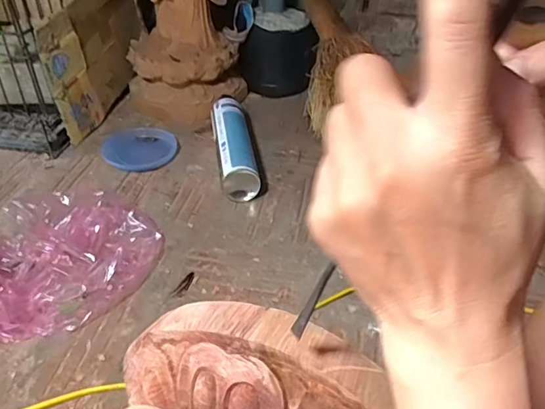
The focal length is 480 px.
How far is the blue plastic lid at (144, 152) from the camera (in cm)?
90.0
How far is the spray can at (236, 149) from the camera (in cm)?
85.4
